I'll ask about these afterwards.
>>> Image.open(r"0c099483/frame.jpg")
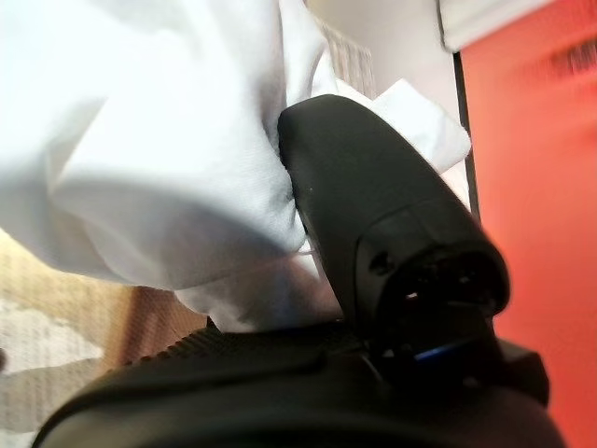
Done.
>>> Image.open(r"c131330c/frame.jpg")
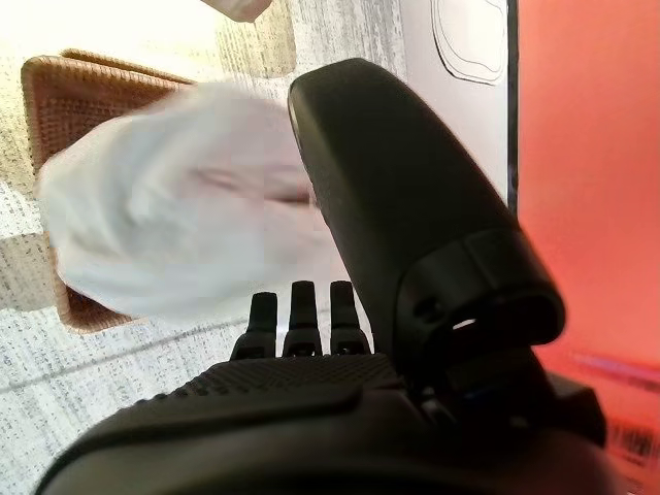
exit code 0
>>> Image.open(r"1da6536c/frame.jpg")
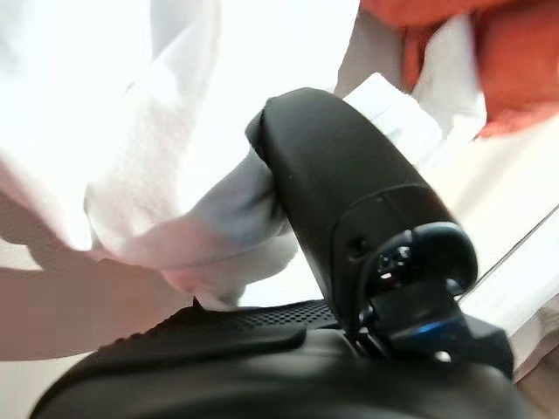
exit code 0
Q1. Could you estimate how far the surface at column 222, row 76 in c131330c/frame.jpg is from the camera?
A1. about 797 mm

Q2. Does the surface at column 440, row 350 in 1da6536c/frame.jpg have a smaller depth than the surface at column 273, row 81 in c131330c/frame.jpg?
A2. yes

